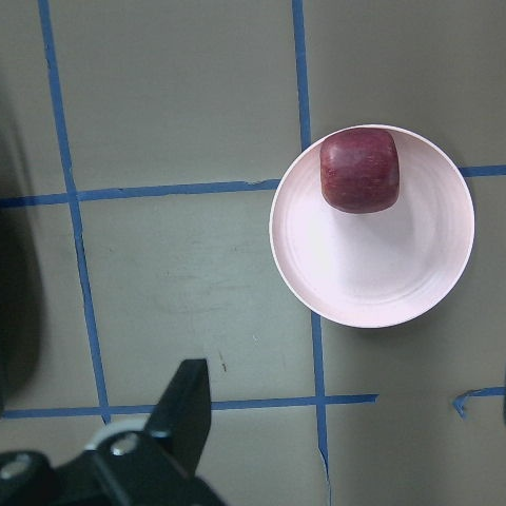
The way the apple must go, vertically in the frame, to land at the plate located at (371, 271) is down.
As viewed by the camera, the gripper fingers sit, relative to the apple, on the left.
To line up with the plate located at (371, 271), the gripper should sidestep right.
